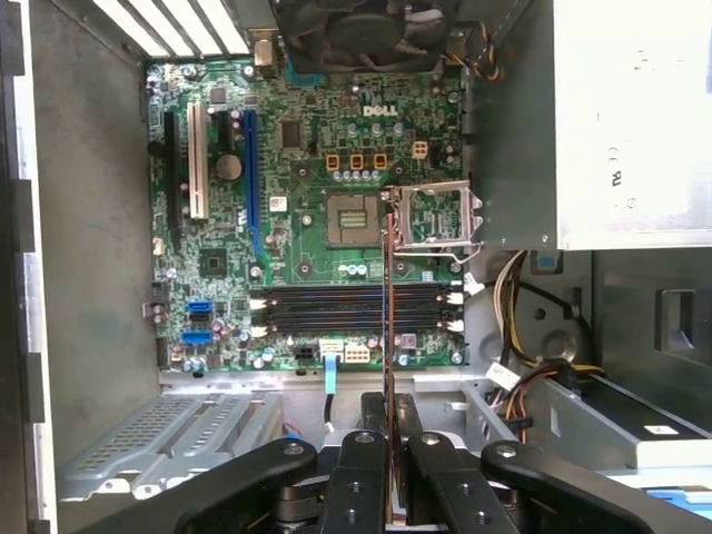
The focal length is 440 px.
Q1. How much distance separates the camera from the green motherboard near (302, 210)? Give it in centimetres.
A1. It's roughly 34.5 centimetres from the lens.

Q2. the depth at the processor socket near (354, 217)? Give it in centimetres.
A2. It's about 34.4 centimetres away.

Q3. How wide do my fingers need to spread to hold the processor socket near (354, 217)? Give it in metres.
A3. Close to 0.041 metres.

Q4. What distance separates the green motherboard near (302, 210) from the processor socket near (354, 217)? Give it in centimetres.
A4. The distance is about 4.1 centimetres.

